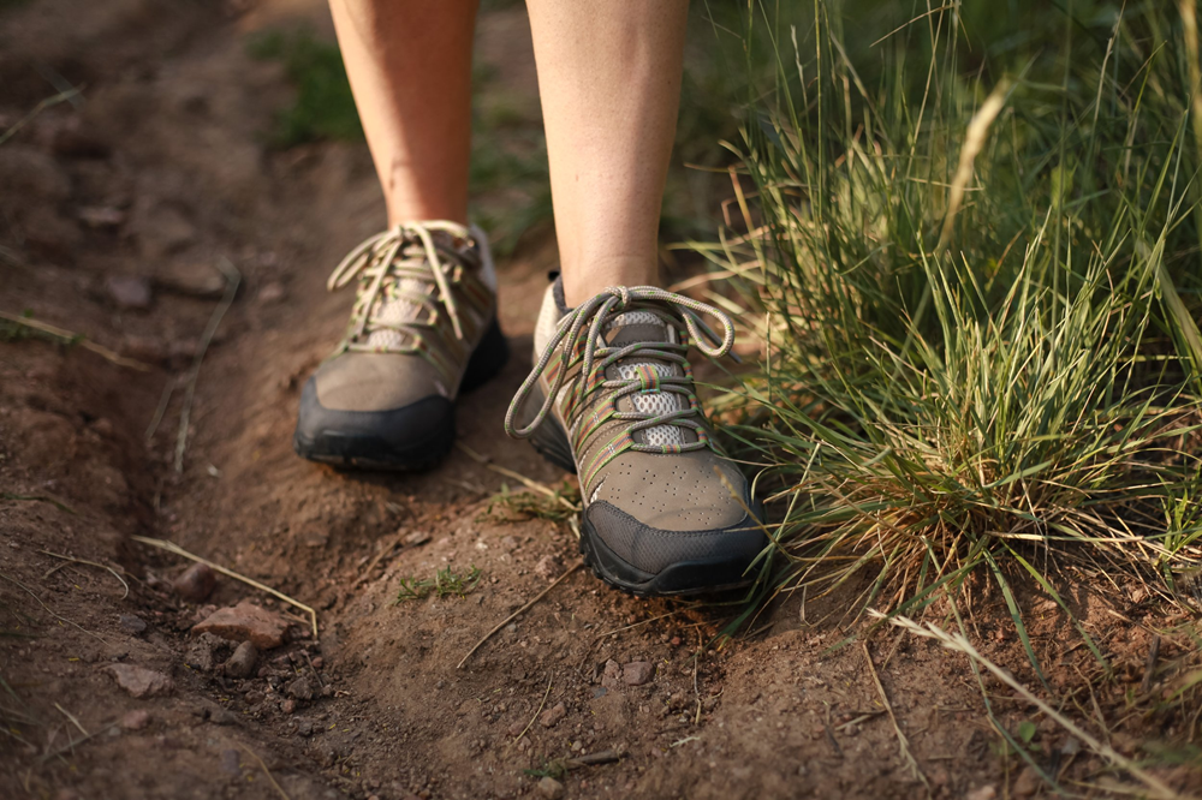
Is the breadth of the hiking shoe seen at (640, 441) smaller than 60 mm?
no
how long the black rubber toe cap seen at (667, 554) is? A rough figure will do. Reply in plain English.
From one end to the other, the black rubber toe cap seen at (667, 554) is roughly 94 mm.
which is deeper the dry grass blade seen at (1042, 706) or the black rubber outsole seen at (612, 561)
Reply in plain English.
Of the two, the dry grass blade seen at (1042, 706) and the black rubber outsole seen at (612, 561), the farther is the black rubber outsole.
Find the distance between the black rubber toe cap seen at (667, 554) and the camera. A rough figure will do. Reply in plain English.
Looking through the camera, the black rubber toe cap seen at (667, 554) is about 634 mm away.
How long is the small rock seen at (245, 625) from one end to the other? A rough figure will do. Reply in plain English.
In real life, the small rock seen at (245, 625) is about 52 mm long.
